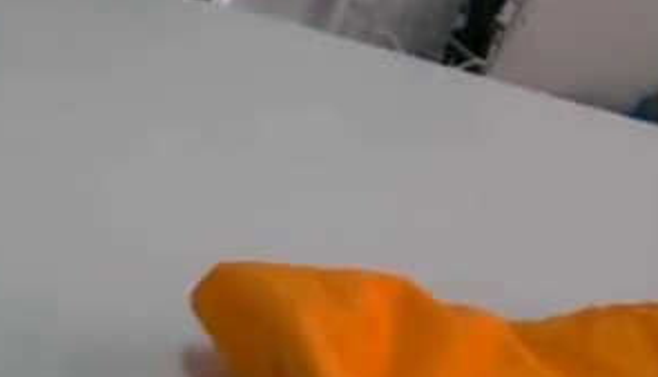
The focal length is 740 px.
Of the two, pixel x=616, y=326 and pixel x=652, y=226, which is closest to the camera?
pixel x=616, y=326
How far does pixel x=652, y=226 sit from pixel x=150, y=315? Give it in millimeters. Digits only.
404
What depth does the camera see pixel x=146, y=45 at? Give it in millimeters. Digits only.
475
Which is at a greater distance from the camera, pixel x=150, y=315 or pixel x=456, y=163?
pixel x=456, y=163
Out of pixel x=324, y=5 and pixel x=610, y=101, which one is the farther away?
pixel x=610, y=101
